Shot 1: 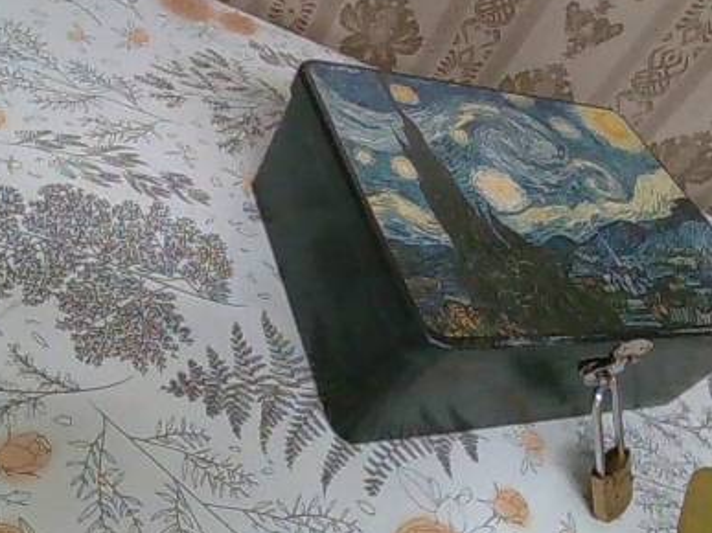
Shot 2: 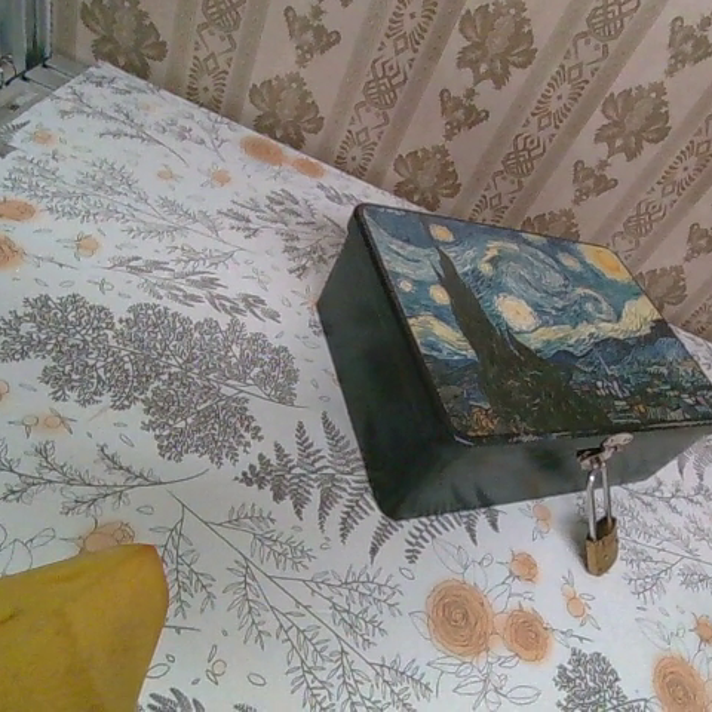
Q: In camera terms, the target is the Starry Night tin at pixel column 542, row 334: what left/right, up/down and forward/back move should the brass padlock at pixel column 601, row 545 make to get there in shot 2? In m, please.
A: 0.036 m to the left, 0.130 m up, 0.003 m forward
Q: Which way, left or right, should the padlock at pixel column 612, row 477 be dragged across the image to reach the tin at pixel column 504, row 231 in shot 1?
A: left
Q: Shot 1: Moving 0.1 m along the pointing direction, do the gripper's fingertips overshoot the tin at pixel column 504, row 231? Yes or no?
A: no
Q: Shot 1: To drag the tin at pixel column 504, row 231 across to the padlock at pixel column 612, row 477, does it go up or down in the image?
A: down
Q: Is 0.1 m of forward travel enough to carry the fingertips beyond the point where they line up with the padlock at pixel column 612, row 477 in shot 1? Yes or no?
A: no
